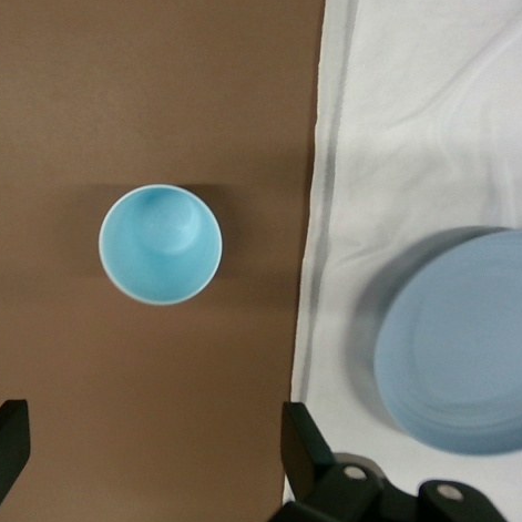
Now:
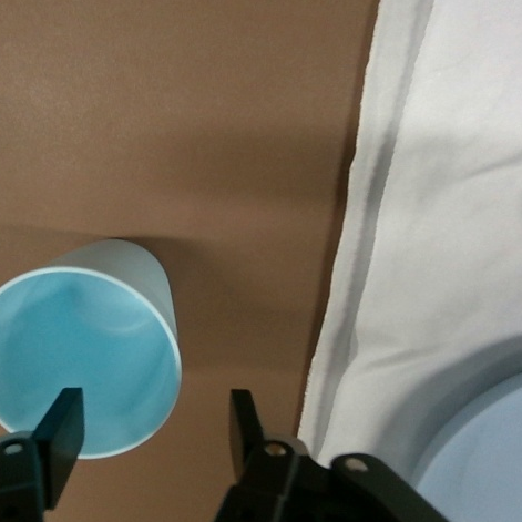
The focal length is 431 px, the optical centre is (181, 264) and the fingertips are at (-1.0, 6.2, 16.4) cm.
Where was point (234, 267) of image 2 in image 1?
[246, 200]
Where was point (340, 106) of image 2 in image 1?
[305, 90]
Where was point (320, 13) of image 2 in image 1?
[287, 33]
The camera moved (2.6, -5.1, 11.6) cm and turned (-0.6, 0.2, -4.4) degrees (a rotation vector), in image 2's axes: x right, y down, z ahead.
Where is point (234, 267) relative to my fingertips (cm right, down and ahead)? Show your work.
Match in image 1: (246, 200)
Lens distortion: small
With the camera's turn undone = (246, 200) rotated by (0.6, -0.2, 4.4) degrees = (249, 201)
Parallax in y = 201 - 267 = -66 px
Pixels from centre = 201 - 264 = -63 px
Depth = (focal length · move down - pixels from centre · move ahead) / parallax = (431 · (-5.1) - (-63) · 11.6) / (-66) = (-2198.1 - (-730.8)) / (-66) = -1467.3 / (-66) = 22.2 cm
Right of the camera = (x - centre x) · depth / focal length = (234 - 181) · 22.2 / 431 = 2.7 cm
Down from the camera = (y - centre y) · depth / focal length = (267 - 264) · 22.2 / 431 = 0.2 cm
Offset = (right, down, depth) - fingertips = (2.7, 0.2, 22.2) - (-1.0, 6.2, 16.4) = (3.7, -6.0, 5.8) cm
Between the fingers? no
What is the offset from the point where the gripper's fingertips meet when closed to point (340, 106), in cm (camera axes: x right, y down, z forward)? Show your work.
Match in image 1: (305, 90)
Lens distortion: small
With the camera's turn undone = (305, 90) rotated by (0.6, -0.2, 4.4) degrees = (317, 95)
Parallax in x = 317 - 340 = -23 px
Pixels from centre = 317 - 181 = 136 px
Depth = (focal length · move right - pixels from centre · move ahead) / parallax = (431 · 2.6 - 136 · 11.6) / (-23) = (1120.6 - 1577.6) / (-23) = -457 / (-23) = 19.9 cm
Right of the camera = (x - centre x) · depth / focal length = (340 - 181) · 19.9 / 431 = 7.3 cm
Down from the camera = (y - centre y) · depth / focal length = (106 - 264) · 19.9 / 431 = -7.3 cm
Offset = (right, down, depth) - fingertips = (7.3, -7.3, 19.9) - (-1.0, 6.2, 16.4) = (8.3, -13.5, 3.5) cm
Between the fingers? no
